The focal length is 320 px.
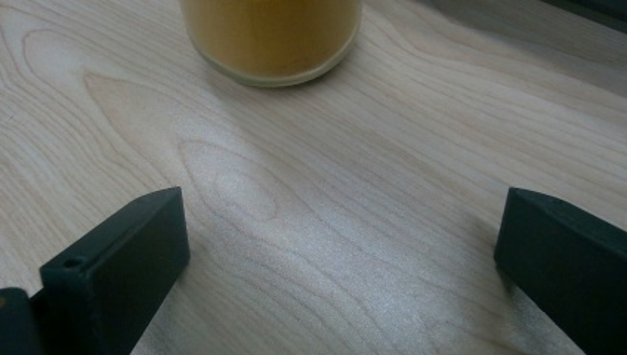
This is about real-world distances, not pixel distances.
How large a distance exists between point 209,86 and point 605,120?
0.444 feet

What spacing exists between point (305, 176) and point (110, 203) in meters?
0.06

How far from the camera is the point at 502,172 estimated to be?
0.10m

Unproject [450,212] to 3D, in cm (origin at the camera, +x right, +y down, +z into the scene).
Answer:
(4.0, 1.0, 9.4)

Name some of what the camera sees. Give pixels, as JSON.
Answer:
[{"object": "amber jar", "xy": [269, 37]}]

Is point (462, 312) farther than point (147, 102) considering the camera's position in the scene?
No

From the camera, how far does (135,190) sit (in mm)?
95

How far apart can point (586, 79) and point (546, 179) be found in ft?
0.15

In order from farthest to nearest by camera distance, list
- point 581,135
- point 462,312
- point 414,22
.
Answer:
point 414,22 > point 581,135 > point 462,312

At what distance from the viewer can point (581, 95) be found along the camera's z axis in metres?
0.11

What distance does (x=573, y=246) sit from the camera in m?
0.06

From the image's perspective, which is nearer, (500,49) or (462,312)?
(462,312)

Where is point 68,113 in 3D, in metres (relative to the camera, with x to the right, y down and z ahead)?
(-0.084, -0.022, 0.110)

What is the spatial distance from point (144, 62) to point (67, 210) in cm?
5.9

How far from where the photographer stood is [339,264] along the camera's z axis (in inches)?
3.47

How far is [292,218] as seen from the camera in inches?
3.68

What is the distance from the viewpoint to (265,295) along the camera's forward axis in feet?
0.28

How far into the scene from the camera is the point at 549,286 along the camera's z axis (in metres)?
0.06
